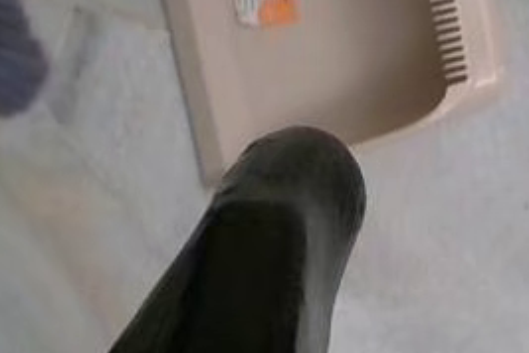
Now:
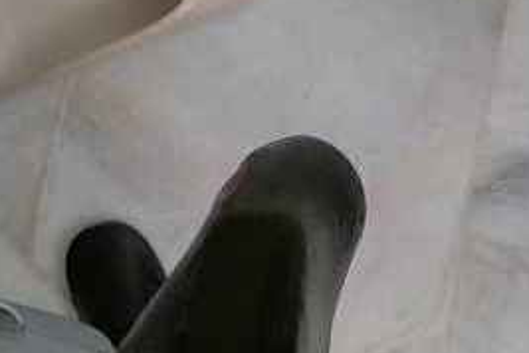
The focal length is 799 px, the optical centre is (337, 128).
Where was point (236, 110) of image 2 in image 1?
[456, 212]
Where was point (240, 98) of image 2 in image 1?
[461, 200]
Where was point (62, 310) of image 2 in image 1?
out of view
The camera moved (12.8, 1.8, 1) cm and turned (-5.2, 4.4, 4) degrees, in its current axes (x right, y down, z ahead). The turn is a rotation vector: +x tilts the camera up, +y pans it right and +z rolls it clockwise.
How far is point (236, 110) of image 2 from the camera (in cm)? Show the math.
In image 1: (456, 212)
Lens distortion: small
Corrected for the turn = (456, 212) rotated by (5.2, -4.4, -4) degrees = (396, 133)
Parallax in x = 396 - 236 = 160 px
Pixels from centre = 396 - 337 = 59 px
Depth = (focal length · move right - pixels from centre · move ahead) / parallax = (799 · 12.8 - 59 · 1) / 160 = (10227.2 - 59) / 160 = 10168.2 / 160 = 63.6 cm
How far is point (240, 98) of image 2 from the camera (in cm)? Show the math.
In image 1: (461, 200)
Lens distortion: small
Corrected for the turn = (461, 200) rotated by (5.2, -4.4, -4) degrees = (401, 120)
Parallax in x = 401 - 240 = 161 px
Pixels from centre = 401 - 337 = 64 px
Depth = (focal length · move right - pixels from centre · move ahead) / parallax = (799 · 12.8 - 64 · 1) / 161 = (10227.2 - 64) / 161 = 10163.2 / 161 = 63.1 cm
